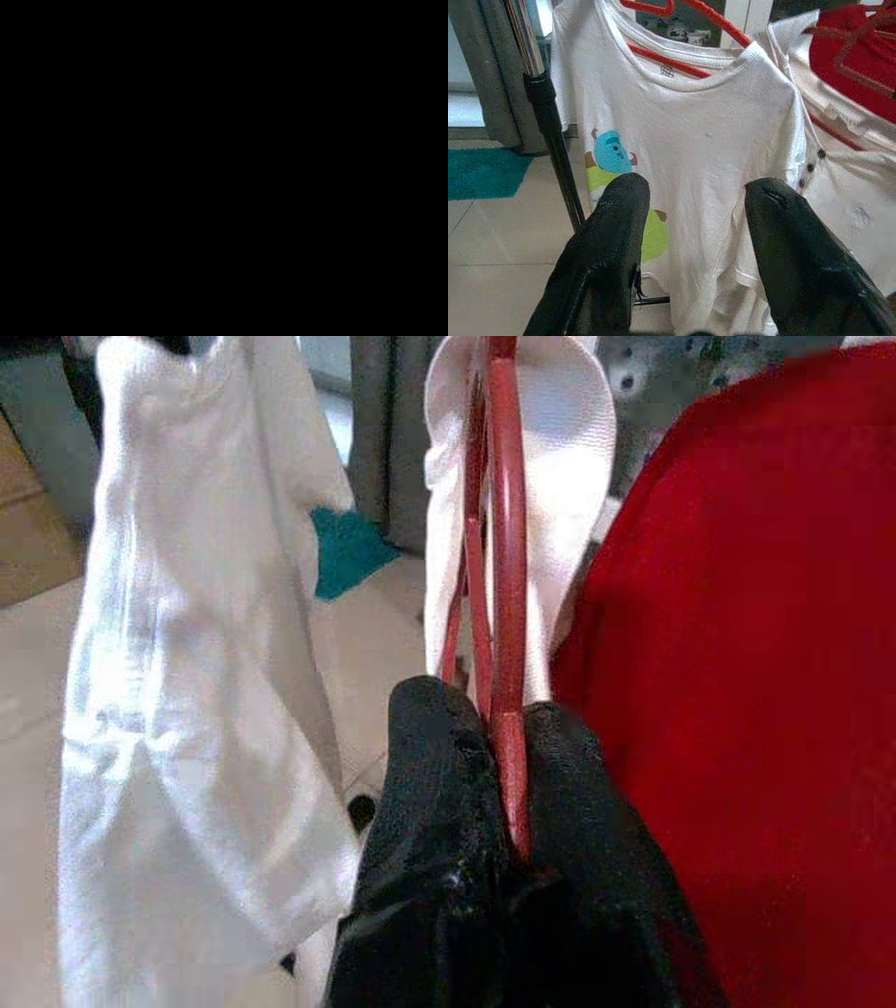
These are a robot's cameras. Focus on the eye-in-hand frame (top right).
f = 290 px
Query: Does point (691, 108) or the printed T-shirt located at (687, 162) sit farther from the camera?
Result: the printed T-shirt located at (687, 162)
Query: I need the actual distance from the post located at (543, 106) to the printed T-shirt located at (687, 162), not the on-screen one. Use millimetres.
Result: about 172 millimetres
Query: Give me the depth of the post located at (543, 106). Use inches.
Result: about 11.8 inches
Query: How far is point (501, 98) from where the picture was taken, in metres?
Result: about 1.067 metres
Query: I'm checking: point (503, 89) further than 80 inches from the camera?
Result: no
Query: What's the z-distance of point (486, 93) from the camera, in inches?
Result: about 41.1 inches
